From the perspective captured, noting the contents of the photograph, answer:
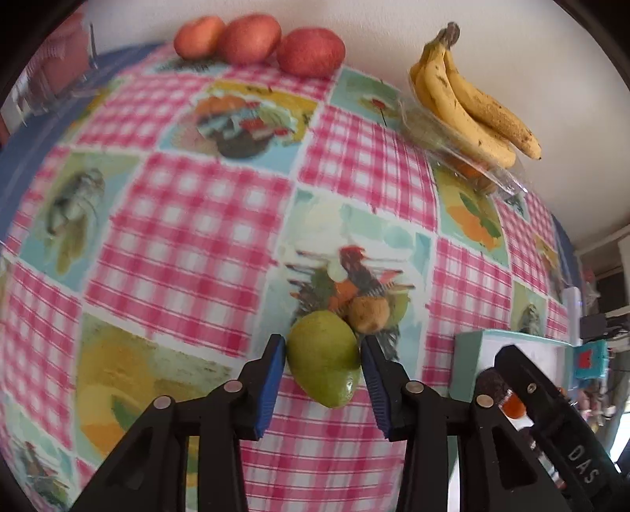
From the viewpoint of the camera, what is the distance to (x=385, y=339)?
0.157 meters

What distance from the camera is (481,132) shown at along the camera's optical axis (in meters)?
0.170

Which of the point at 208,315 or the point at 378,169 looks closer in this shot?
the point at 208,315

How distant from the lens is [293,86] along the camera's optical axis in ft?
0.666

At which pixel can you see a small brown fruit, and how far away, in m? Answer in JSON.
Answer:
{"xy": [368, 313], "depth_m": 0.137}

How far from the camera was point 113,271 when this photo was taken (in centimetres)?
11.6

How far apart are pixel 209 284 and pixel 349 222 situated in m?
0.103

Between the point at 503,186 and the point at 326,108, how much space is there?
215 millimetres

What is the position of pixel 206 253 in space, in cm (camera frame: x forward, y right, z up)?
(13.8, -6.9, 1.5)

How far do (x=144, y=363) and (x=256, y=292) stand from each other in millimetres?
85

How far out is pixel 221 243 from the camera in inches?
5.59

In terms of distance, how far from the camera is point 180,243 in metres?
0.134

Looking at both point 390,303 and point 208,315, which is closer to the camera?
point 208,315

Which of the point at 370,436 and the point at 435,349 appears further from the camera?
the point at 435,349

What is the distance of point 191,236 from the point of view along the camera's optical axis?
138 millimetres

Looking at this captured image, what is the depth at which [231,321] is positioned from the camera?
0.134m

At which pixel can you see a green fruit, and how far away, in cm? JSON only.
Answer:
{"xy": [324, 358], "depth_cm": 10.6}

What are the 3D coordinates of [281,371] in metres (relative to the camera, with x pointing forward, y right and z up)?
(0.105, -0.017, -0.043)

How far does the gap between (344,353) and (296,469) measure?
0.091m
